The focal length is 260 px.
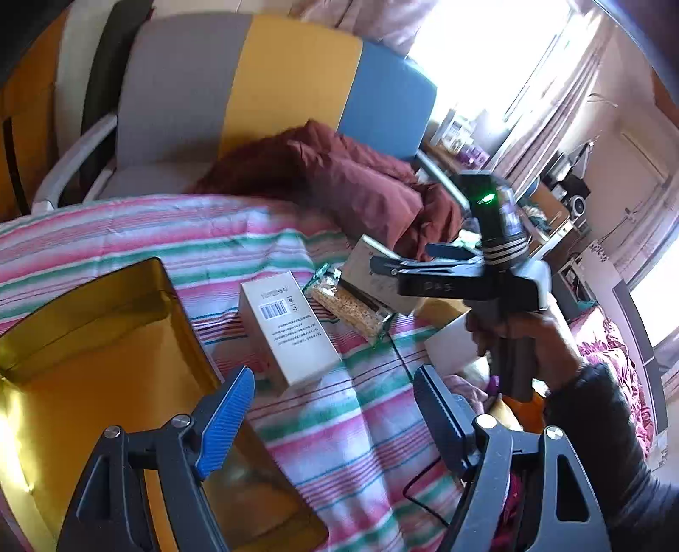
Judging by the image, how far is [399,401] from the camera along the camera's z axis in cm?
26.6

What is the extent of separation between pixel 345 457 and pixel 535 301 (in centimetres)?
20.6

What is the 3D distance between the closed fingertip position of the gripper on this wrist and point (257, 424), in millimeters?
125

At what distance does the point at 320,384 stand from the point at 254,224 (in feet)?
0.728

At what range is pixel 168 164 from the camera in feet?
2.038

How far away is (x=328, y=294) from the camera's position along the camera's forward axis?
294 mm

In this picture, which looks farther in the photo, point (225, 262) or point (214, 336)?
point (225, 262)

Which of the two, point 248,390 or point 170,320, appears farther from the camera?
point 170,320

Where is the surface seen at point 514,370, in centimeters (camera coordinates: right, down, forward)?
(14.6, 6.0, 17.0)

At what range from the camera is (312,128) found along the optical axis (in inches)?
22.47

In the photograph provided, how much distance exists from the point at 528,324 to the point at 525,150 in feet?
5.149

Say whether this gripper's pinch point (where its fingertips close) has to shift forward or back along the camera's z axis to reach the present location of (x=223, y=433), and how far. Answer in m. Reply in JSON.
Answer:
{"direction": "back", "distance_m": 0.052}

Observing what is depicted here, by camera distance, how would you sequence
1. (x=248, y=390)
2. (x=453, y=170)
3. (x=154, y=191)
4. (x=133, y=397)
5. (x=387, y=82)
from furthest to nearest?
(x=453, y=170) > (x=387, y=82) > (x=154, y=191) > (x=133, y=397) > (x=248, y=390)

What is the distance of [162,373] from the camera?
19.3cm

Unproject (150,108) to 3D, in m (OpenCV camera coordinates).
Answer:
(-0.540, -0.554, 0.470)

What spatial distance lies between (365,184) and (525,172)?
141.7 centimetres

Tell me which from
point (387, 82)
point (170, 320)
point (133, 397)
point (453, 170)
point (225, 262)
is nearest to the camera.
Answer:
point (133, 397)

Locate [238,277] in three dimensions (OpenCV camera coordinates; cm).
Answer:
(-10.7, -2.2, 27.9)

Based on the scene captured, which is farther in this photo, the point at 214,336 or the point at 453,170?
the point at 453,170

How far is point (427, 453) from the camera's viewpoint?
0.238 meters

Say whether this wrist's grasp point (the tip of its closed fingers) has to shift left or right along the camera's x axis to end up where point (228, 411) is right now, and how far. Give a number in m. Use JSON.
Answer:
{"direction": "left", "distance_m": 0.039}

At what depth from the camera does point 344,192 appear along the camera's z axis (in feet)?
1.176

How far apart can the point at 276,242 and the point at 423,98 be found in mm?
932

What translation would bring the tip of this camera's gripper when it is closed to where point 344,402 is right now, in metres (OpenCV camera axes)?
(0.011, 0.070, 0.117)

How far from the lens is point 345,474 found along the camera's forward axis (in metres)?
0.202

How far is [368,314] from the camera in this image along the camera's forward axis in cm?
29.3

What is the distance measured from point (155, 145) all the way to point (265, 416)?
830 mm
